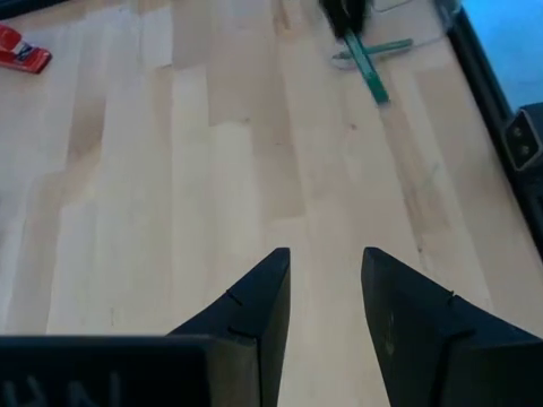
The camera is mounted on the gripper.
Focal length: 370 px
**Looking at this photo, is the point at 473,277 or the point at 208,17 farther from where the picture was taken?**
The point at 208,17.

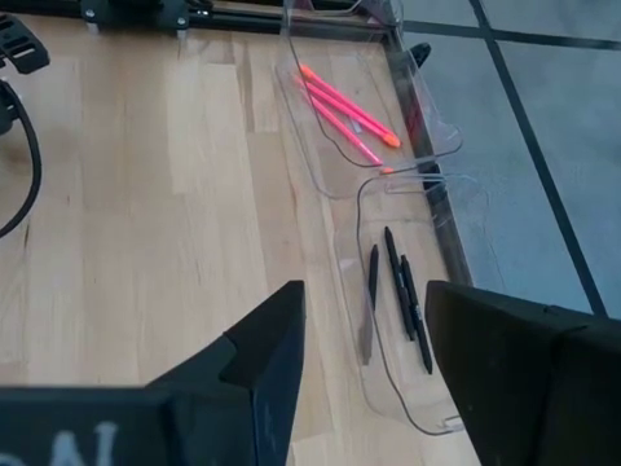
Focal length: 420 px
**Looking at this photo, is the point at 278,232 or the point at 604,153 farther from where the picture was taken?**
The point at 604,153.

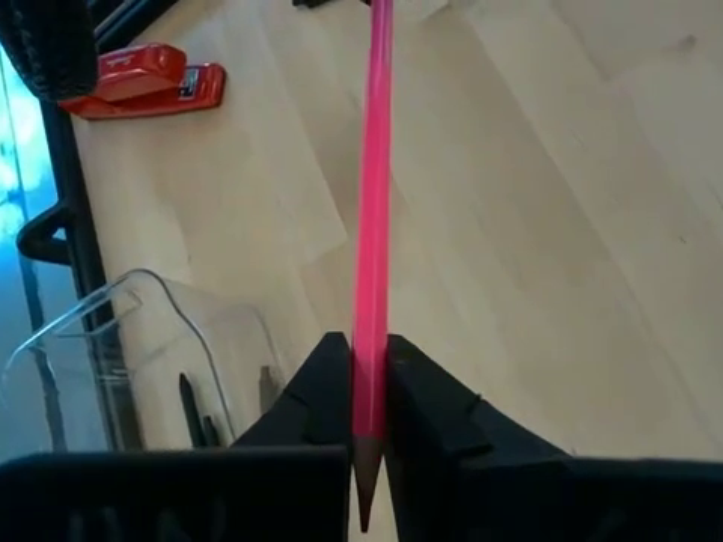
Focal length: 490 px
**Looking at this photo, is the point at 454,106 or the point at 600,432 farther from where the picture was taken?**
The point at 454,106.

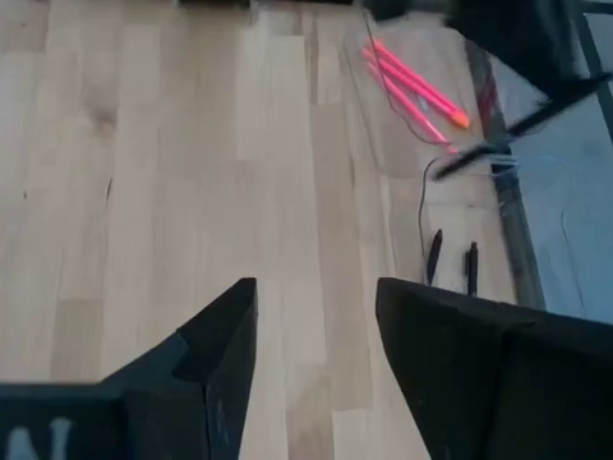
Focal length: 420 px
**Looking at this photo, is the point at 441,248 or the point at 425,404 farther from where the picture was taken?**
The point at 441,248.

